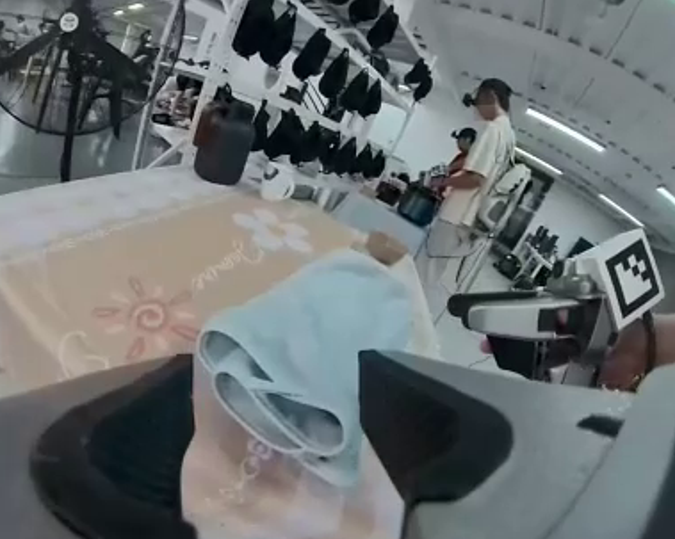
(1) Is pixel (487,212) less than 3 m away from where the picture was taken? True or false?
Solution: true
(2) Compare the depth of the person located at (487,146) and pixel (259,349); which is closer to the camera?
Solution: pixel (259,349)
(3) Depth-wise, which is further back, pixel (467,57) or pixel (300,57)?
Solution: pixel (467,57)
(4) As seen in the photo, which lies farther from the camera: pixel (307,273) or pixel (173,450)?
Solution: pixel (307,273)
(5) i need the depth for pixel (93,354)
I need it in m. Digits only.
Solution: 0.173
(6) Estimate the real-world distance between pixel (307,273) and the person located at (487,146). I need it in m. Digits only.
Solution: 1.436
